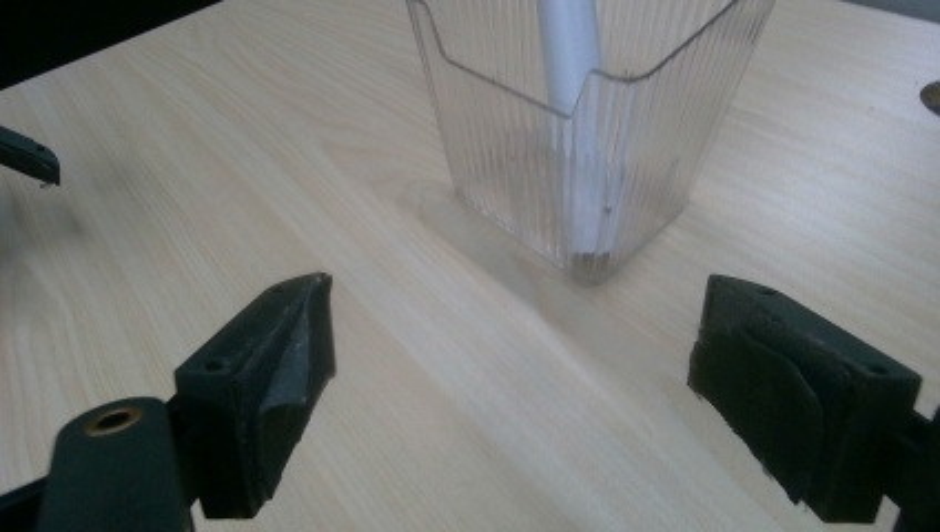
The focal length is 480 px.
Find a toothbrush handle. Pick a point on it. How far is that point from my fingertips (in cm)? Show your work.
Where the fingertips would meet: at (507, 293), depth ≈ 11.2 cm
Toothbrush handle: at (570, 67), depth ≈ 19.6 cm
Ahead = object depth - fingertip depth = 19.6 - 11.2 = 8.4 cm
Right of the fingertips ≈ 3.3 cm
Down from the fingertips ≈ -8.7 cm
Distance = √(ahead² + right² + down²) = √(8.4² + 3.3² + (-8.7)²) = 12.5 cm
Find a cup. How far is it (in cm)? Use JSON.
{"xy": [588, 134], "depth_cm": 15.6}
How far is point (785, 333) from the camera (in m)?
0.074
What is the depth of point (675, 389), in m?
0.187
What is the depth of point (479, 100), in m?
0.189
